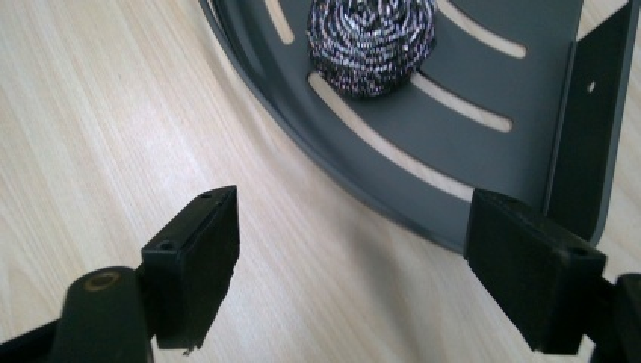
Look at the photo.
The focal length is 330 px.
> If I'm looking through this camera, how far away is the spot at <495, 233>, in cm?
About 8.0 centimeters.
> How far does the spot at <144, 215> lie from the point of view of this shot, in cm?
About 18.0 centimeters.
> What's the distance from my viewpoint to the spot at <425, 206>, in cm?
About 16.7 centimeters.
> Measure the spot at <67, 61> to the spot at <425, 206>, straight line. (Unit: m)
About 0.219 meters.
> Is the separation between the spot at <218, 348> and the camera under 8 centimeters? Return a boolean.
False
